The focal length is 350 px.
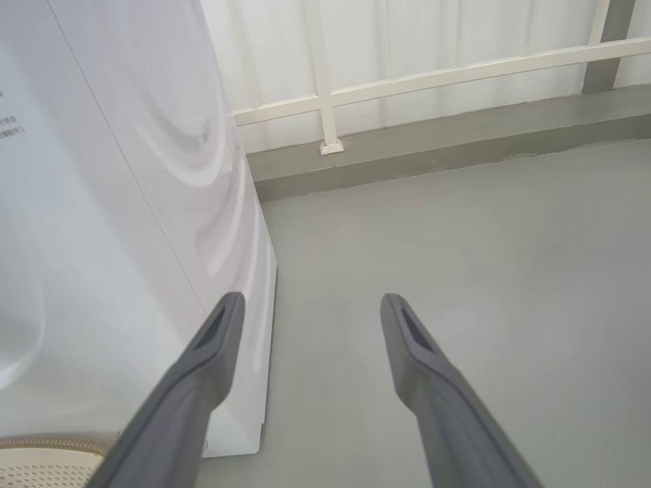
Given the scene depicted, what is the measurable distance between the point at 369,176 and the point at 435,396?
1041mm

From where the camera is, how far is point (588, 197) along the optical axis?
2.783ft

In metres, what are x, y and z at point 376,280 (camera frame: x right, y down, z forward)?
(0.102, 0.076, 0.727)

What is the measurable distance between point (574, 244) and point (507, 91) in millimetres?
726

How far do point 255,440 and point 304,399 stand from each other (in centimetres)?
10.9

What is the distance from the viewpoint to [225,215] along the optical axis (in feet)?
1.557

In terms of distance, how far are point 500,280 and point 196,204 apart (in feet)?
1.865

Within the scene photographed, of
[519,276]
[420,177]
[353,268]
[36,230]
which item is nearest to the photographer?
[36,230]

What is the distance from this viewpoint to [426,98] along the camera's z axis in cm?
123.5

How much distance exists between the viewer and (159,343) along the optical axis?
0.971ft

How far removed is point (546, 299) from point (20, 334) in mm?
744

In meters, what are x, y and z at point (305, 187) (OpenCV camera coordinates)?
(-0.065, -0.174, 1.087)

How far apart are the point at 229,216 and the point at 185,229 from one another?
161 mm

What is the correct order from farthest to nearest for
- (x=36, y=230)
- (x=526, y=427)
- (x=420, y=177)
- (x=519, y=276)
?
(x=420, y=177), (x=519, y=276), (x=526, y=427), (x=36, y=230)

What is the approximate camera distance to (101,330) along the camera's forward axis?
28.1 centimetres

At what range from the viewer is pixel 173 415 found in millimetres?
62

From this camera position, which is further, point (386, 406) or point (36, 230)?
point (386, 406)

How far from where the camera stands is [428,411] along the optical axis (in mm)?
73

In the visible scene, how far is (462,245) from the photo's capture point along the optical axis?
2.557 feet

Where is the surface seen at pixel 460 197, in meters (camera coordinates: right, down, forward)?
(0.348, -0.119, 0.943)

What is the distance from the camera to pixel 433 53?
1.080 metres

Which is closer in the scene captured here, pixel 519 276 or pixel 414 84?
pixel 519 276
